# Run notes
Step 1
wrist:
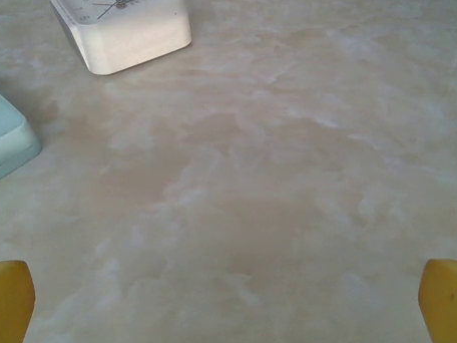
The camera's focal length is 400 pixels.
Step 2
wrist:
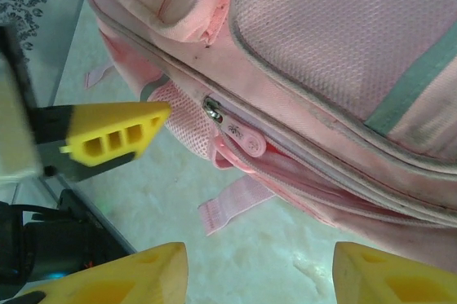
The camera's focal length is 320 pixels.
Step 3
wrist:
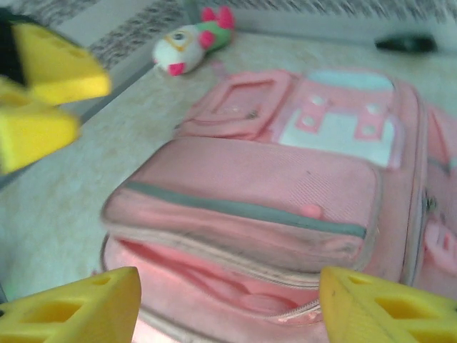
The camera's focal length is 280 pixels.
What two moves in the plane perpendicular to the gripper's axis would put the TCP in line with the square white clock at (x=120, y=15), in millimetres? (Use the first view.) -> Left: 75 mm, up: 24 mm.
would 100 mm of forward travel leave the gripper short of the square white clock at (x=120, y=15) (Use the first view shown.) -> Yes.
